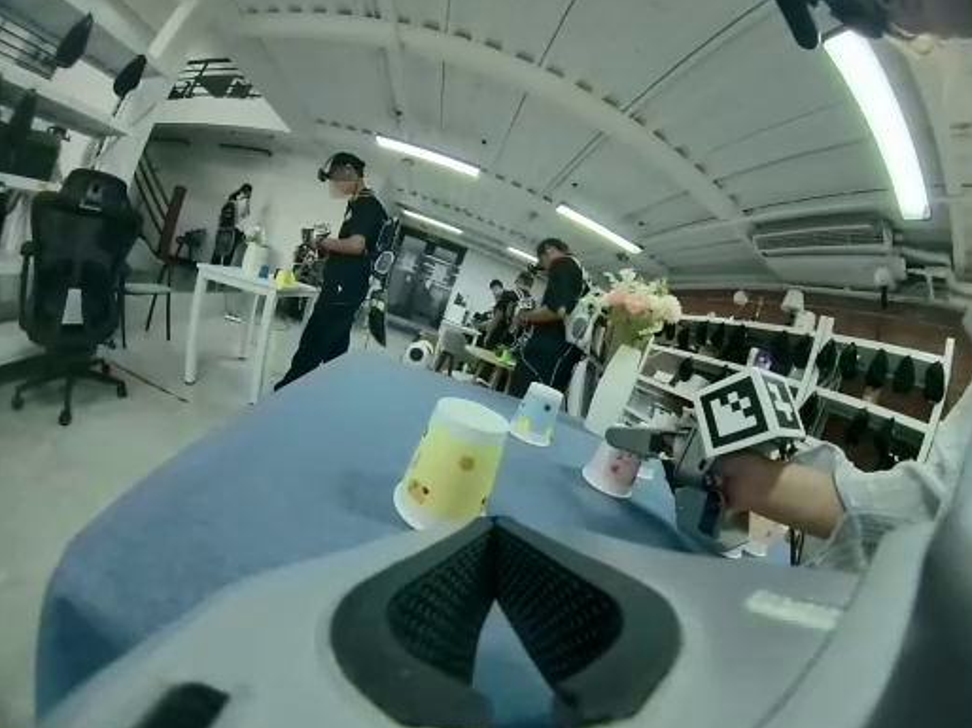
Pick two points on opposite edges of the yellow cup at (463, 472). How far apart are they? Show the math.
Real size ≈ 6.0 cm
Edges: (415, 451), (494, 487)
Size in the image = √((494 - 415)² + (487 - 451)²) = 87 px
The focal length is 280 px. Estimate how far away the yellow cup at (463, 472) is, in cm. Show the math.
Depth = focal length × real size / size in the image = 280 × 6.0 / 87 = 19.3 cm
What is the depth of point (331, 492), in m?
0.18
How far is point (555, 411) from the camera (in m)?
0.43
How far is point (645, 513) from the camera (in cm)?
31.8
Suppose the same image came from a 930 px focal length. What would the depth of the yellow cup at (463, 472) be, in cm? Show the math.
Depth = focal length × real size / size in the image = 930 × 6.0 / 87 = 64.1 cm
